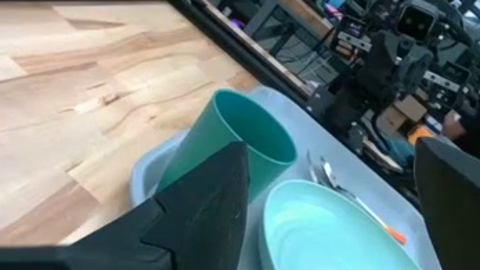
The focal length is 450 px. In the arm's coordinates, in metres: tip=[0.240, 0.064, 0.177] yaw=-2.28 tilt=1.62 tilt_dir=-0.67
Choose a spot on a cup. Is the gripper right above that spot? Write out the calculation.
Cup: at (222, 125)
Going straight down, the gripper lands: below the picture
Error right in the picture ≈ -0.003 m
Error up in the picture ≈ 0.178 m
Picture right, in the arm's axes = (cos(yaw), sin(yaw)) = (cos(-2.28), sin(-2.28)) = (-0.651, -0.759)
Picture up, in the arm's axes = (-sin(yaw), cos(yaw)) = (0.759, -0.651)
Move = error right × picture right + error up × picture up = -0.003 × (-0.651, -0.759) + 0.178 × (0.759, -0.651) = (0.137, -0.114) m
New position = tip + move = (0.240, 0.064) + (0.137, -0.114) = (0.377, -0.050) m
Length of the move = √(0.137² + (-0.114)²) = 0.178 m
Lined up (within 0.02 m)? 0.178 ≥ 0.02, so no
